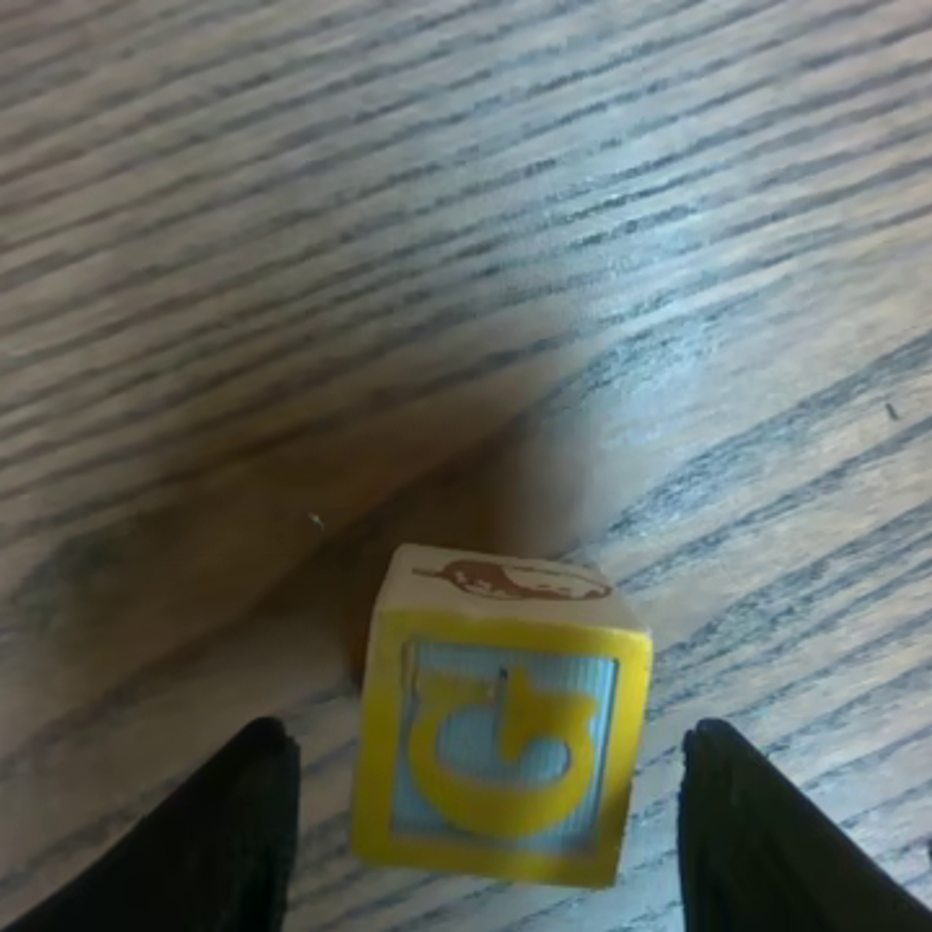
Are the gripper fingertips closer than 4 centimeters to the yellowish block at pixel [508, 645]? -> yep
